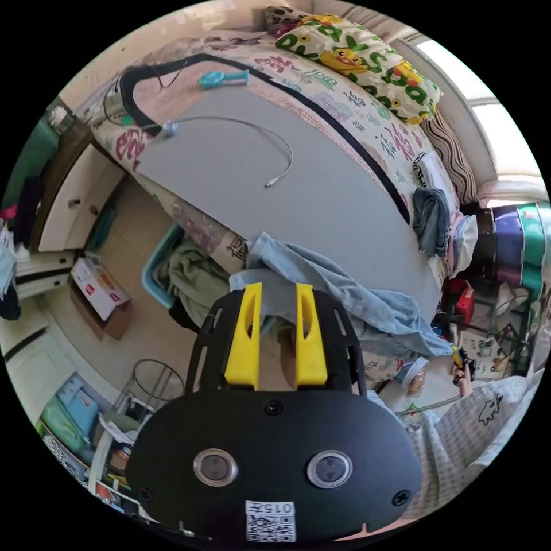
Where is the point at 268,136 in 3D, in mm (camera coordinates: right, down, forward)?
(-31, -436, 369)

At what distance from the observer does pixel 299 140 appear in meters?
0.392

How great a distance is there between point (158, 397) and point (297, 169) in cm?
166.2

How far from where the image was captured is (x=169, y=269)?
51.6 centimetres

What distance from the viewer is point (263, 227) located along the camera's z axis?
40.4 cm

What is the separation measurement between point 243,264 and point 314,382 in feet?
1.295

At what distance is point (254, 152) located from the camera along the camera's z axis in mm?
369

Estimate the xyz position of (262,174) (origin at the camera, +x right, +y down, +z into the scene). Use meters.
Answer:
(-0.045, -0.290, 0.384)

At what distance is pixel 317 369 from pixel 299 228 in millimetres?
408

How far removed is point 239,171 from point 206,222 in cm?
16.4

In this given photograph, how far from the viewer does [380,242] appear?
503 millimetres

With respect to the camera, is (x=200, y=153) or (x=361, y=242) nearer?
(x=200, y=153)

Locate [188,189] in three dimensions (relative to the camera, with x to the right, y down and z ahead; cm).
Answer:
(-23.6, -23.9, 34.4)

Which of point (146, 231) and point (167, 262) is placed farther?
point (146, 231)

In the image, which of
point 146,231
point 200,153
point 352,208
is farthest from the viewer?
point 146,231

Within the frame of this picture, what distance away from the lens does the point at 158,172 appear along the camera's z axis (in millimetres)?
312

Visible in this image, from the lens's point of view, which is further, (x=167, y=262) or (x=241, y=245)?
(x=167, y=262)

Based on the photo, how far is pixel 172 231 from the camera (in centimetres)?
51.6

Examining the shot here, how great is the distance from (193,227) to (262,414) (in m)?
0.453

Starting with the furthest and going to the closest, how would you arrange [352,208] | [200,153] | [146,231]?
[146,231] > [352,208] > [200,153]

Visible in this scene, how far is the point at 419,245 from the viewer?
578 millimetres

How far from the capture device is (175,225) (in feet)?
1.683

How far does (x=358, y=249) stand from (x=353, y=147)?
1.309ft
